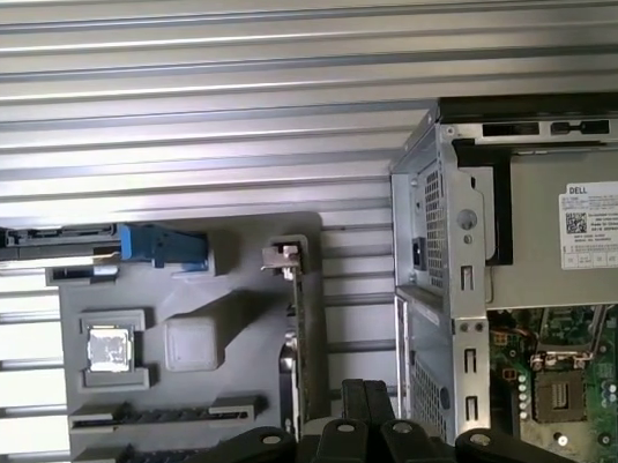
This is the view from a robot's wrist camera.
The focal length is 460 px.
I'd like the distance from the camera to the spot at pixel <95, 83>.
0.391 m

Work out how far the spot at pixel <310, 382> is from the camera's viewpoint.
0.366 m

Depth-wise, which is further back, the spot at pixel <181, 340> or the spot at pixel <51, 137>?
The spot at pixel <51, 137>

